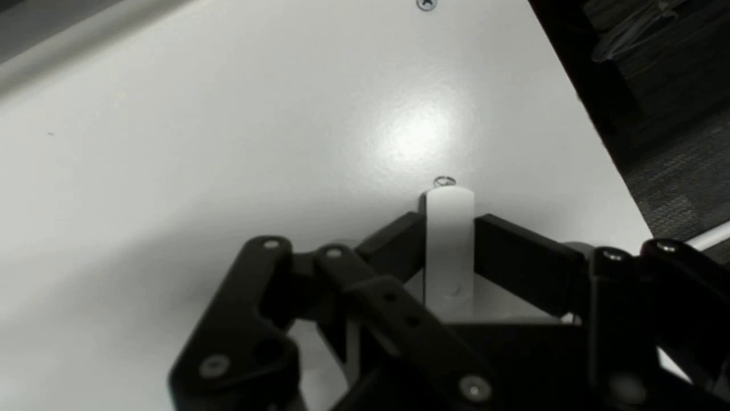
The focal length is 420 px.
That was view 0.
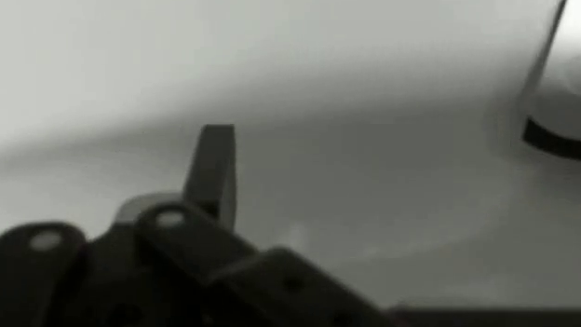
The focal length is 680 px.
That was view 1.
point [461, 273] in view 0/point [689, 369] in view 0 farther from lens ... point [461, 273] in view 0
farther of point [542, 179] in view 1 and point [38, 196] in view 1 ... point [38, 196] in view 1
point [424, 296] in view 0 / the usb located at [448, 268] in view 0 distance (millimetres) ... 76
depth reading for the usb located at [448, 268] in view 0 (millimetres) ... 167
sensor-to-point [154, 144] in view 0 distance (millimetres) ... 182
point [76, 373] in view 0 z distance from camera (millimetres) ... 179
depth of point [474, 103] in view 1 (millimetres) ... 184
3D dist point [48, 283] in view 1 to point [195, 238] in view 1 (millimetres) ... 23
